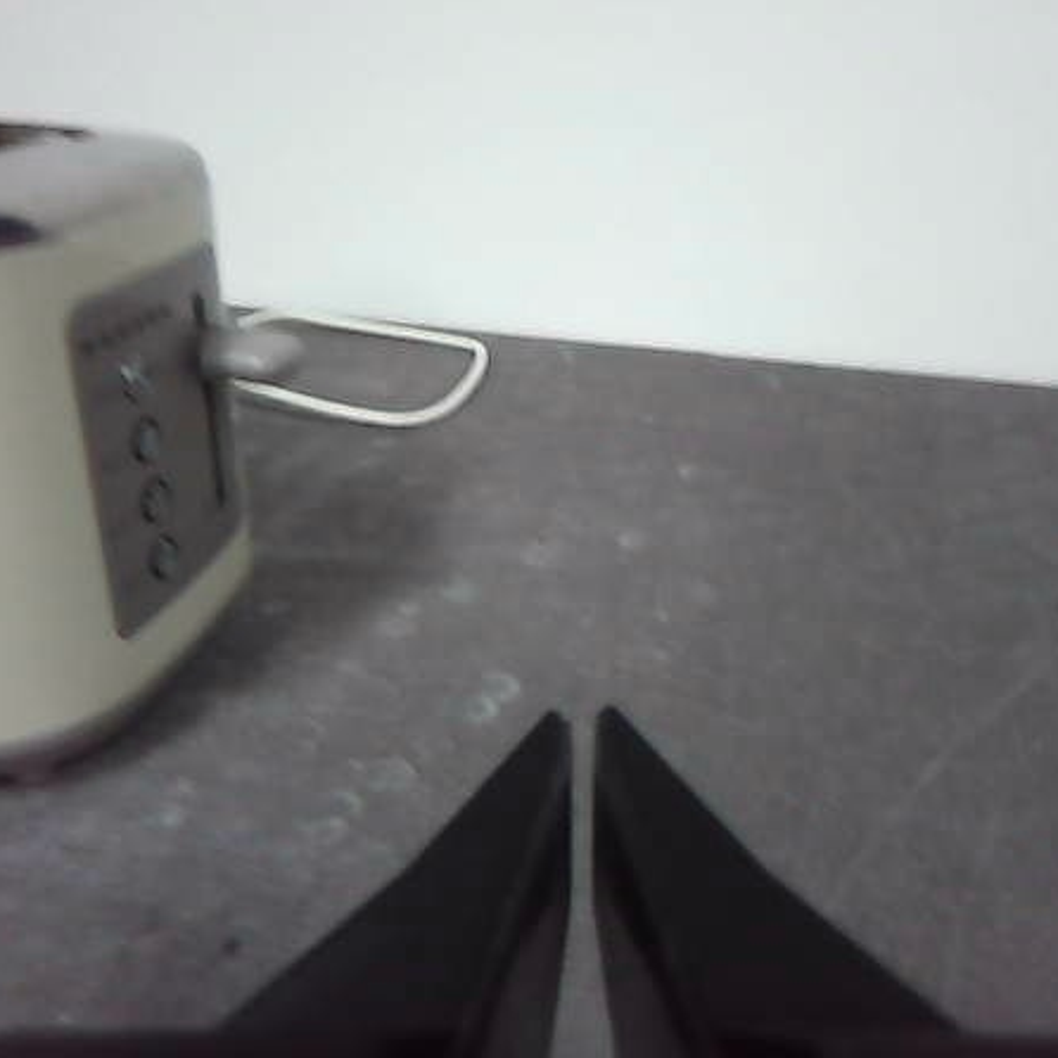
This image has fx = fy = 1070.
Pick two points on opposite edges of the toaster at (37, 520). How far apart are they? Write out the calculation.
Actual span ≈ 20.7 cm
Edges: (37, 126), (37, 769)
Apparent span = 769 − 126 = 643 px
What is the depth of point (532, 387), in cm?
68.7
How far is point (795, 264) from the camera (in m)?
0.71
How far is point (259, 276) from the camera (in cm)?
77.4
